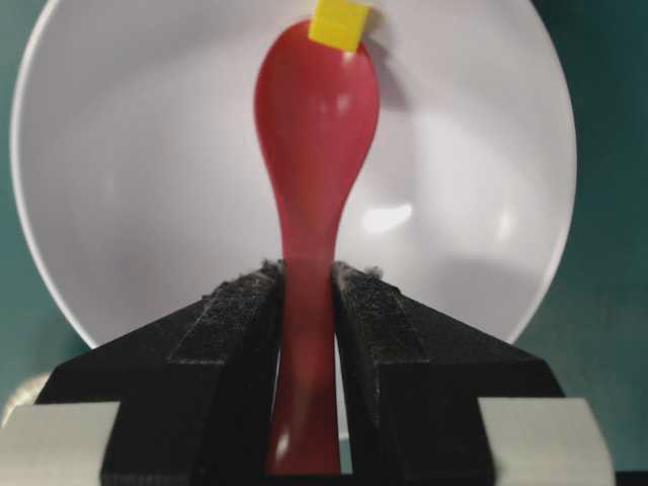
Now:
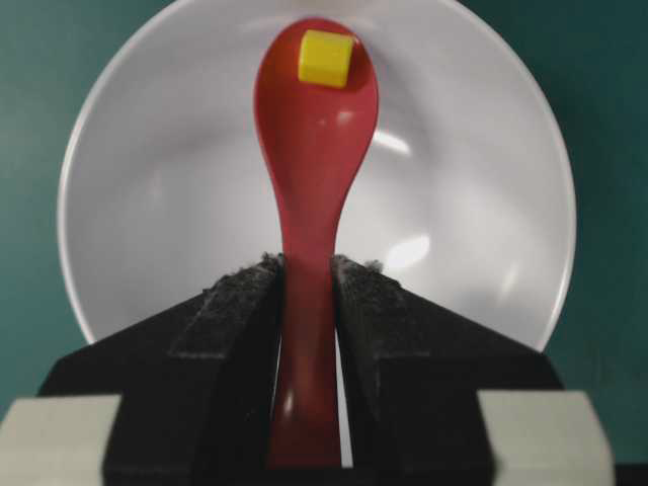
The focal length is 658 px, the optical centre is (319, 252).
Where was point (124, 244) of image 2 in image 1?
[110, 178]
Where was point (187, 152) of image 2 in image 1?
[174, 75]
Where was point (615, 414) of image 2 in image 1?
[618, 346]
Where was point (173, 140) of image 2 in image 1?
[157, 64]
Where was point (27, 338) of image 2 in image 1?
[25, 255]
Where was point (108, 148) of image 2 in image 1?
[83, 81]
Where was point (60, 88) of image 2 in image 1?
out of view
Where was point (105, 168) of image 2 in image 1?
[82, 102]
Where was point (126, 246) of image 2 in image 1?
[112, 180]
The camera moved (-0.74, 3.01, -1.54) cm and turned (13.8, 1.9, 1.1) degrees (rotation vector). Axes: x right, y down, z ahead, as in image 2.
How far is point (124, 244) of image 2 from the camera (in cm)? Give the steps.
Same point in image 1: (110, 178)
Lens distortion: small
Without the rotation = (110, 178) rotated by (-13.8, -1.9, -1.1) degrees = (85, 342)
Parallax in y = 342 − 244 = 98 px
Pixels from centre = 342 − 252 = 90 px
Depth = (focal length × move down − pixels from centre × move ahead) / parallax = (658 × 3.01 − 90 × (-1.54)) / 98 = (1980.58 − (-138.6)) / 98 = 2119.18 / 98 = 21.6 cm
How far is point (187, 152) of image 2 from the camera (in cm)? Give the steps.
Same point in image 1: (174, 75)
Lens distortion: small
Without the rotation = (174, 75) rotated by (-13.8, -1.9, -1.1) degrees = (154, 240)
Parallax in y = 240 − 152 = 88 px
Pixels from centre = 240 − 252 = -12 px
Depth = (focal length × move down − pixels from centre × move ahead) / parallax = (658 × 3.01 − (-12) × (-1.54)) / 88 = (1980.58 − 18.48) / 88 = 1962.1 / 88 = 22.3 cm
